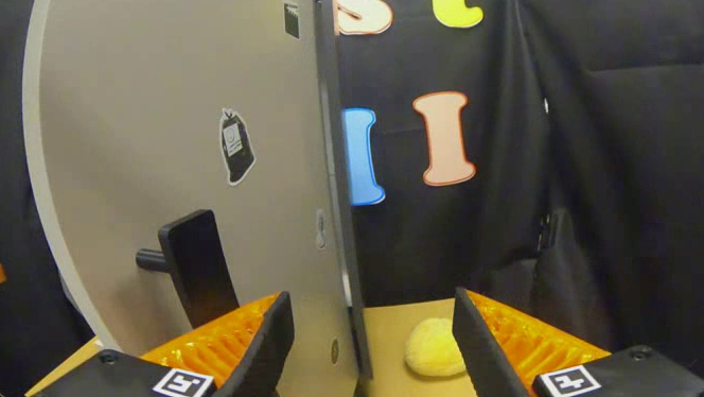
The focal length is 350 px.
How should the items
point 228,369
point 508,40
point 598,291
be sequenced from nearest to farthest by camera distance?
point 228,369 → point 598,291 → point 508,40

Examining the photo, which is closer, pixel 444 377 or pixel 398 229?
pixel 444 377

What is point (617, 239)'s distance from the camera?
2.092ft

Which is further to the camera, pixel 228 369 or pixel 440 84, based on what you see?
pixel 440 84

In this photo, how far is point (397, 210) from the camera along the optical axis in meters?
0.987

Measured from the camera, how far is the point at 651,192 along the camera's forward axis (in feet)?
1.695

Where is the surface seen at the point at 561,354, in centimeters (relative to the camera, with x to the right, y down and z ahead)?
(6.6, 6.1, 8.4)

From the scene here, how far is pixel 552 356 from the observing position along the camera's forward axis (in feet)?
0.278

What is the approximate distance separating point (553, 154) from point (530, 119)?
141 millimetres

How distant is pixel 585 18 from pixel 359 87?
2.208ft

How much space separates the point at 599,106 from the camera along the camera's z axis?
24.72 inches

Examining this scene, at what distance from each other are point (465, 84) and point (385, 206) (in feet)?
1.585

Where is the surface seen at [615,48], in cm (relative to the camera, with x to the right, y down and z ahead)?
(61.5, -37.0, 52.7)

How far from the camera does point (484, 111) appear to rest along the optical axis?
936 mm

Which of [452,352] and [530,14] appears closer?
[452,352]

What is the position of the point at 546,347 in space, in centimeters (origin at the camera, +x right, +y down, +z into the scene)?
(6.4, 6.0, 9.0)

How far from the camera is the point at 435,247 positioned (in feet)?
3.371

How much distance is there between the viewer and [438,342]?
64.1 centimetres

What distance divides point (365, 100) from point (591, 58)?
639mm

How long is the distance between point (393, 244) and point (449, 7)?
856 millimetres

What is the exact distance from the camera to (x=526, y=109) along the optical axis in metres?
0.887

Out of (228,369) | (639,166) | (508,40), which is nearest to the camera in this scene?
(228,369)

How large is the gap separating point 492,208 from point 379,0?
2.700 ft
